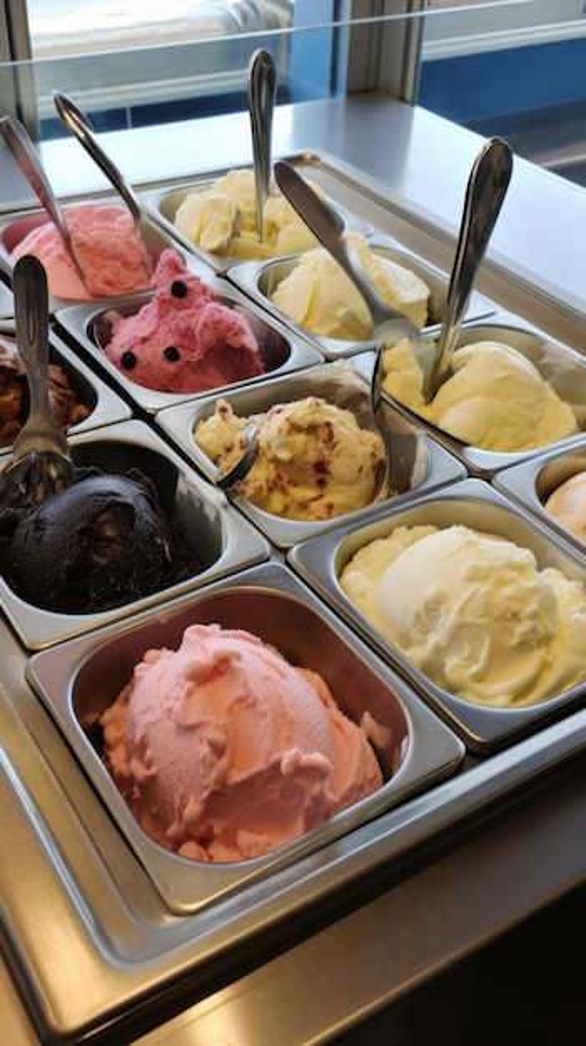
> Can the hand, opened 9 centimetres, get around the square metal container seen at [304, 647]? Format: JSON
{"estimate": false}
> need width of the pink ice cream scoop seen at [231, 749]
Answer in cm. Format: JSON
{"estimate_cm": 13.2}
> From this vantage point, how far off is the square metal container seen at [304, 647] in cm? Format: JSON
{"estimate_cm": 75.5}
> Find the real distance, not the image one, between the metal spoon in ice cream seen at [471, 246] and the pink ice cream scoop seen at [231, 749]. Answer in cm. Format: JSON
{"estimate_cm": 35.5}
> Find the distance between the metal ice cream tray seen at [344, 395] and the square metal container seen at [304, 647]. Answer in cm. Format: JSON
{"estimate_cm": 20.9}
> What's your best estimate of how long the metal ice cream tray seen at [344, 395] is in cm? Format: JSON
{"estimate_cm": 18.1}
